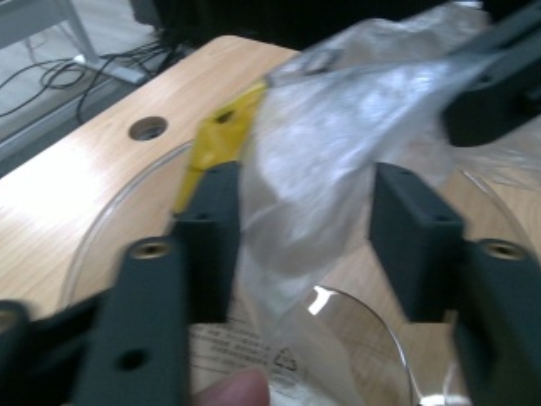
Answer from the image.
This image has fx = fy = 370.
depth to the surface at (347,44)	13.2cm
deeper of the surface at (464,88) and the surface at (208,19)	the surface at (208,19)
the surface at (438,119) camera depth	11.1cm
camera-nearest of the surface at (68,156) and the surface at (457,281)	the surface at (457,281)
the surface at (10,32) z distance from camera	153.1cm
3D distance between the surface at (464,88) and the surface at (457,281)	5.7cm
